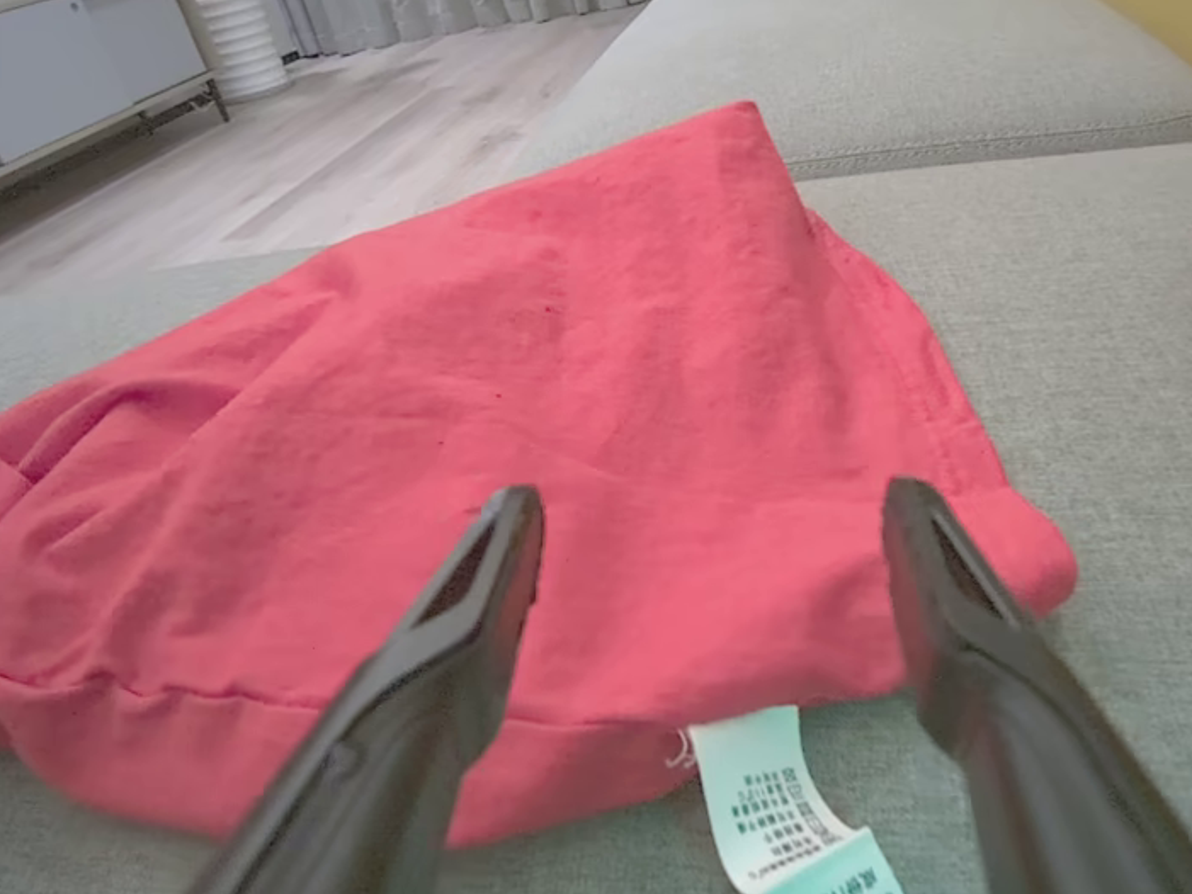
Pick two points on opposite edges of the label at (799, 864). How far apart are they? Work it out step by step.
Real span ≈ 2.4 cm
Endpoints: (742, 893), (869, 831)
Span in the image = √((869 - 742)² + (893 - 831)²) = 141 px
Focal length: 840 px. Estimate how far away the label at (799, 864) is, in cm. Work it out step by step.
Distance = focal length × real span / span in the image = 840 × 2.4 / 141 = 14.3 cm
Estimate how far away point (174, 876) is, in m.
0.172
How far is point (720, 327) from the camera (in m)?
0.254
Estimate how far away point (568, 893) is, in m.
0.158
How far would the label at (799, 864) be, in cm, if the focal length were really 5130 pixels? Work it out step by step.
Distance = focal length × real span / span in the image = 5130 × 2.4 / 141 = 87.3 cm
